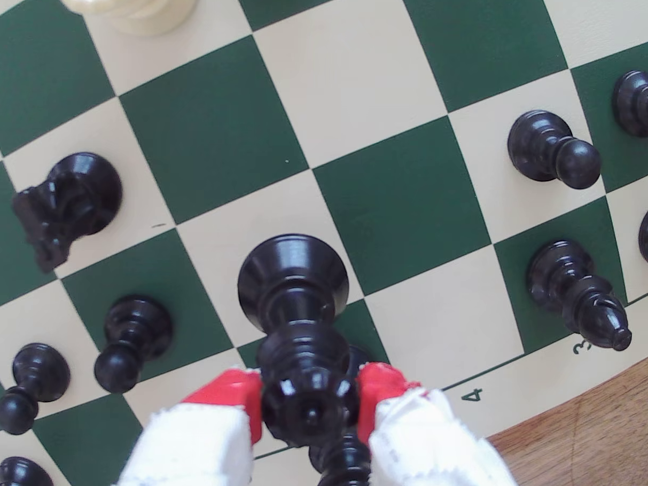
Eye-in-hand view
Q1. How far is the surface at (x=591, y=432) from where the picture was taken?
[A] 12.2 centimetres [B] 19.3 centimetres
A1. B

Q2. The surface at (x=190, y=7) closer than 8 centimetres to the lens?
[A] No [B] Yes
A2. A

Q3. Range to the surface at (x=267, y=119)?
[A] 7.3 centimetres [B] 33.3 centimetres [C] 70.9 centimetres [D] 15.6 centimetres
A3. D

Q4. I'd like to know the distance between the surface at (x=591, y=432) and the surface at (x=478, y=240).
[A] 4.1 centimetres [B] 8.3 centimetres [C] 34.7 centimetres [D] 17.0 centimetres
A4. B

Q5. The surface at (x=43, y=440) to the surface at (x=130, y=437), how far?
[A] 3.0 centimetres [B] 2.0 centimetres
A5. A

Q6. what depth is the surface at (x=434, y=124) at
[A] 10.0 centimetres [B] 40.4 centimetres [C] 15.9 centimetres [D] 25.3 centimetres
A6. C

